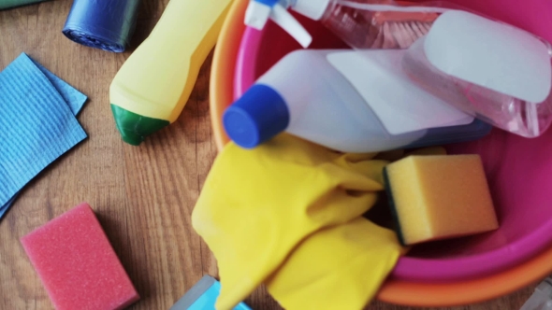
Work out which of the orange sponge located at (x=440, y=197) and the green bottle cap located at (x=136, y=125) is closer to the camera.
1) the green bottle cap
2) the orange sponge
2
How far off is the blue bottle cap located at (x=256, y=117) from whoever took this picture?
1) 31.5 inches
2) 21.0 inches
2
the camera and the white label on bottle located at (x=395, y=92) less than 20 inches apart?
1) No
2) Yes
1
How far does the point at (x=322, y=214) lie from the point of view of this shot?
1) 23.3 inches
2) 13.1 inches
1
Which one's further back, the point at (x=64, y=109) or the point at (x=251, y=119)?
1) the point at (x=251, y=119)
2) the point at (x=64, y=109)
2
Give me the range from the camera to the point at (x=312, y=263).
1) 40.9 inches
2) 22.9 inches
2
